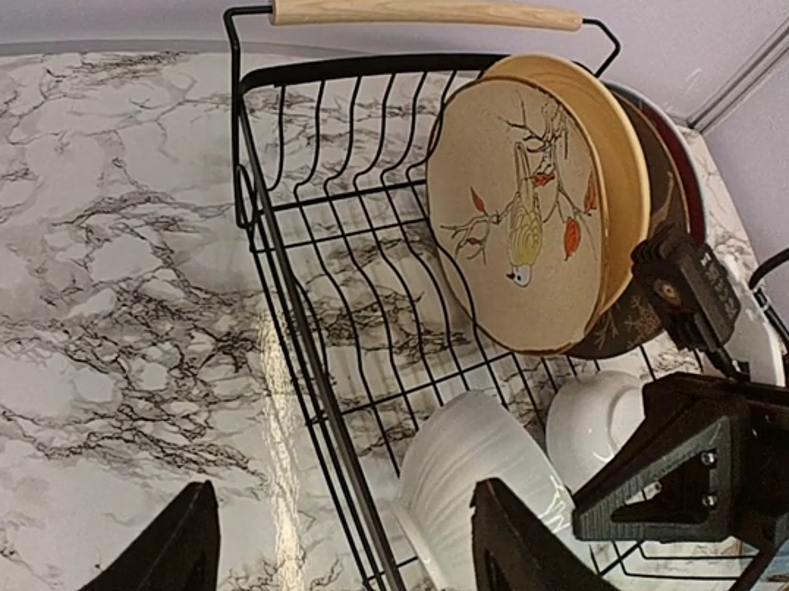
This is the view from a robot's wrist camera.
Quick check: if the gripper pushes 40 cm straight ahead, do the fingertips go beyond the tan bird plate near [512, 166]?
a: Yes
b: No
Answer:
a
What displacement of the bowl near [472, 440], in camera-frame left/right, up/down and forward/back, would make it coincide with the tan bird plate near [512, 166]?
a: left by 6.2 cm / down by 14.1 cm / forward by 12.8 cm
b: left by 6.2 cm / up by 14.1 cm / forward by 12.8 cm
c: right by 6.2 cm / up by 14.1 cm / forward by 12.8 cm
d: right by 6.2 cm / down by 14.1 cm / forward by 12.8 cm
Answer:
c
